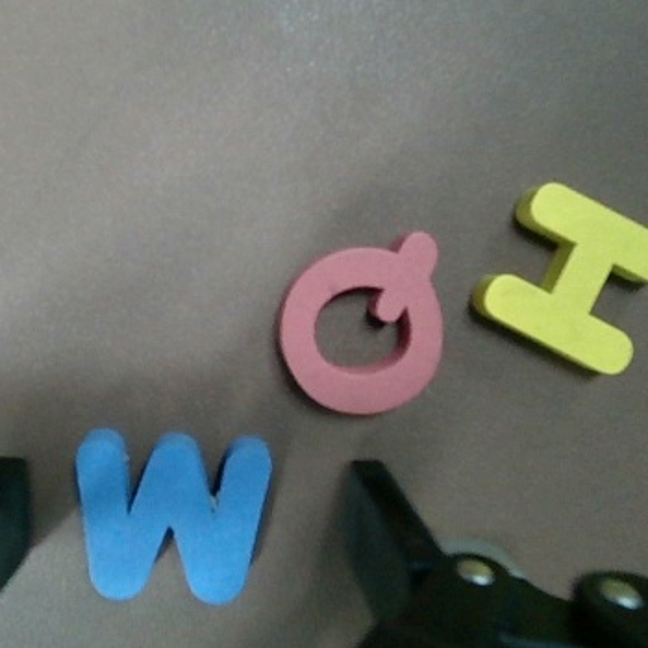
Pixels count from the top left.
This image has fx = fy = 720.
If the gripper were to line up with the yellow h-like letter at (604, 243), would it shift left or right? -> right
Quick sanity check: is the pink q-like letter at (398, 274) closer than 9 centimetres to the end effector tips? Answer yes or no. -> yes
